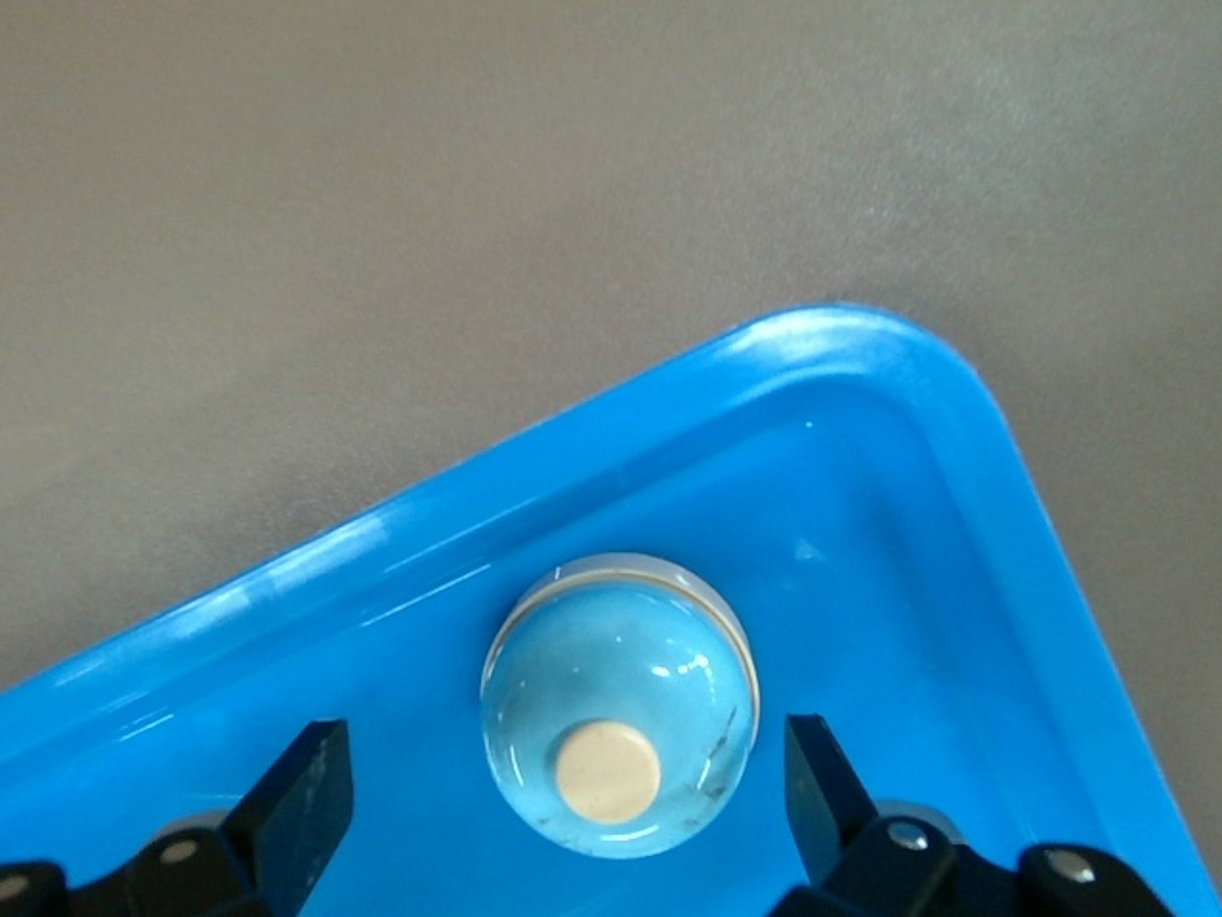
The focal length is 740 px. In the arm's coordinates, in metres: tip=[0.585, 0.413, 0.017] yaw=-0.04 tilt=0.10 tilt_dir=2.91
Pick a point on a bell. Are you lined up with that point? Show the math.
Bell: pixel (617, 705)
Spot straight below the gripper: (566, 730)
Offset right in the image ≈ 0.012 m
Offset up in the image ≈ 0.015 m
Image right, in the arm's axes = (cos(yaw), sin(yaw)) = (cos(-0.04), sin(-0.04)) = (0.999, -0.040)
Image up, in the arm's axes = (-sin(yaw), cos(yaw)) = (0.040, 0.999)
Move = offset right × image right + offset up × image up = 0.012 × (0.999, -0.040) + 0.015 × (0.040, 0.999) = (0.013, 0.015) m
Goal = tip + move = (0.585, 0.413) + (0.013, 0.015) = (0.598, 0.428) m
Distance to move = √(0.013² + 0.015²) = 0.01985 m
Lined up (within 0.02 m)? 0.01985 < 0.02, so yes
